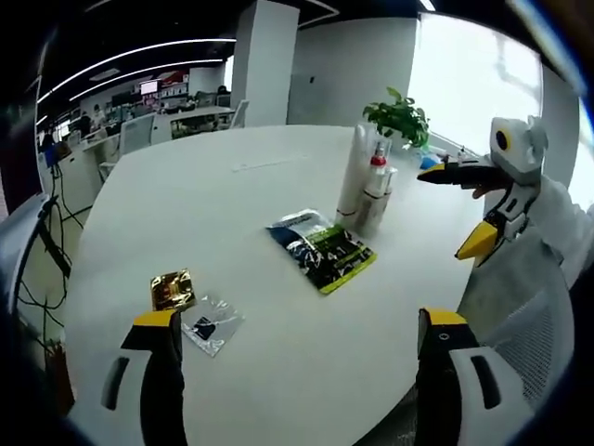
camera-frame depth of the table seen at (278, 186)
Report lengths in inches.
Close to 17.9in.
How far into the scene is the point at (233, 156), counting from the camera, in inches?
That's 23.6in.
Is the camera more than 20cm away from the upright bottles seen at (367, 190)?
Yep.
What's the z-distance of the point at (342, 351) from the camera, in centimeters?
It's roughly 17.9cm from the lens.
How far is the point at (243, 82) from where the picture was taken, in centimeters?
Estimated at 222.4cm.
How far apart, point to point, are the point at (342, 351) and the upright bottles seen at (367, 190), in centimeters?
23.0cm
